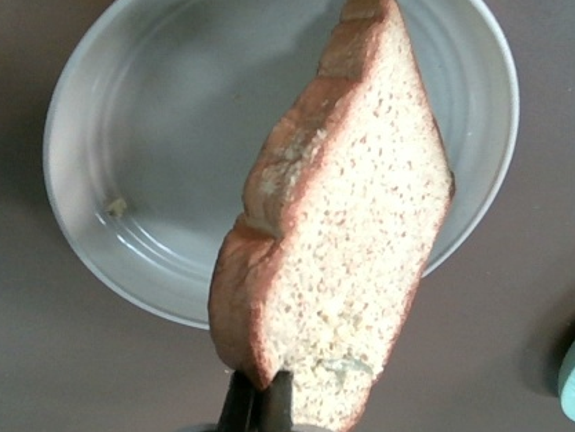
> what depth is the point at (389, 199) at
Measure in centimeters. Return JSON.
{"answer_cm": 17.0}
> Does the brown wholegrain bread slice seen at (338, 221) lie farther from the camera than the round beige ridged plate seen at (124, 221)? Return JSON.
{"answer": false}
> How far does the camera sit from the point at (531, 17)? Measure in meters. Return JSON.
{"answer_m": 0.226}
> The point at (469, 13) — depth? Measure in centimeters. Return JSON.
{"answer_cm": 20.0}
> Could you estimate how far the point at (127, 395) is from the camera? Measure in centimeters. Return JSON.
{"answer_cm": 34.2}
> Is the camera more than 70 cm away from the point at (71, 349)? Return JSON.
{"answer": false}
